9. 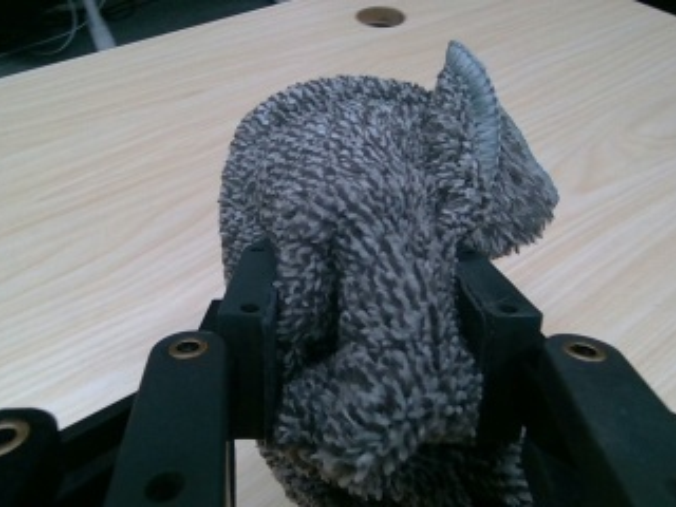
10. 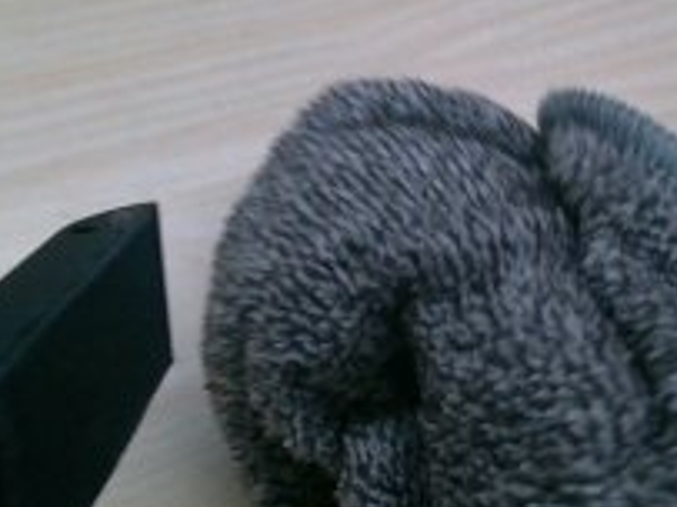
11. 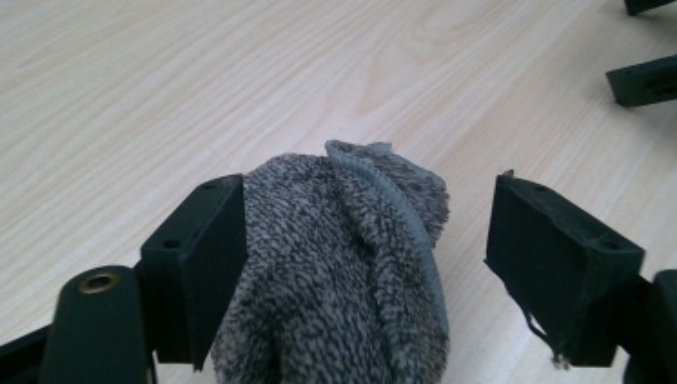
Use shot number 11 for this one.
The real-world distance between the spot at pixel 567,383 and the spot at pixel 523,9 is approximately 24.1cm.
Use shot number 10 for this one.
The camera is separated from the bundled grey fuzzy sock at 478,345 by 8.3cm.
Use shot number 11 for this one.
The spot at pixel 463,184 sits 20.6cm from the camera.
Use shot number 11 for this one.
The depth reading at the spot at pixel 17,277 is 18.1cm.
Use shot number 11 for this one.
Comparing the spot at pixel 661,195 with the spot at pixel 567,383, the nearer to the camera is the spot at pixel 567,383.
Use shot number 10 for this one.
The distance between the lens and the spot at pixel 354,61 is 20.4cm.
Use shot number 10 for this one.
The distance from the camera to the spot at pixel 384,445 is 9.0cm.
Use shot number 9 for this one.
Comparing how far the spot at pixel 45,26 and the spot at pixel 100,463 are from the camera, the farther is the spot at pixel 45,26.
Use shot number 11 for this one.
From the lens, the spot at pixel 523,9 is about 27.8cm away.
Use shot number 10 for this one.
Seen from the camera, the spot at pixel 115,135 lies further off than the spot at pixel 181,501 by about 3.9cm.
